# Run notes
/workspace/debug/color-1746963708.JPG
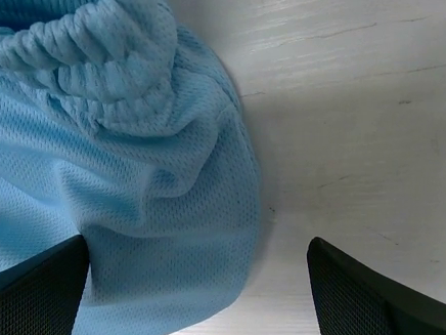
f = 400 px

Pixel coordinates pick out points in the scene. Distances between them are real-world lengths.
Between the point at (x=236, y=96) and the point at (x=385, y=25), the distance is two inches.
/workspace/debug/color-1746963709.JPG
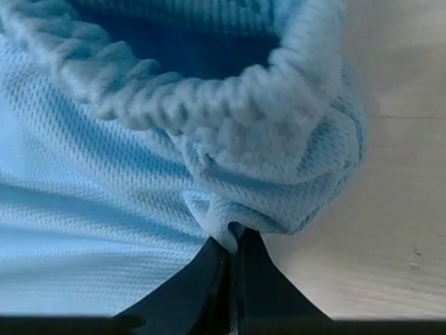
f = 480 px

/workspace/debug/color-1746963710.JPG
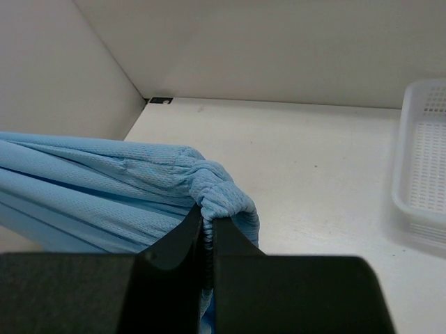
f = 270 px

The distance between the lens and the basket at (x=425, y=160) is twenty-four inches.
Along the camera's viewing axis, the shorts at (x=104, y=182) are six inches out.
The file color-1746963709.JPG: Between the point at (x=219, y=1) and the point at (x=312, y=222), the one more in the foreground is the point at (x=219, y=1).
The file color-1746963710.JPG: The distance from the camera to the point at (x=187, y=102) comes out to forty inches.
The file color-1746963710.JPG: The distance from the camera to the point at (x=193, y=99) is forty inches.
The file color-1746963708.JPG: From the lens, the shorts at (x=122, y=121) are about five inches away.
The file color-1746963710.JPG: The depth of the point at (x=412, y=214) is nineteen inches.
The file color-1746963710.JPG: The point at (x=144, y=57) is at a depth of thirty-seven inches.
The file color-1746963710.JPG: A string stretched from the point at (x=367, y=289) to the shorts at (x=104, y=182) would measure six inches.
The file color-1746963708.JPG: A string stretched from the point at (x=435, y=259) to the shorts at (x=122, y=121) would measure five inches.
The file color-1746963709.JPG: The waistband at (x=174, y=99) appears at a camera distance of four inches.
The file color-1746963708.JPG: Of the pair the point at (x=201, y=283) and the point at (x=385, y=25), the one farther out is the point at (x=201, y=283).
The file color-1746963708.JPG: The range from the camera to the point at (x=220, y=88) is five inches.
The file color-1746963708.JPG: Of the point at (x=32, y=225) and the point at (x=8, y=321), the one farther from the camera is the point at (x=32, y=225).
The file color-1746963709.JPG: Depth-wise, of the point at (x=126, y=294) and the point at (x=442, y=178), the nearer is the point at (x=442, y=178).
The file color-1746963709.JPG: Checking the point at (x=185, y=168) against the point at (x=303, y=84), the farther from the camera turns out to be the point at (x=185, y=168).
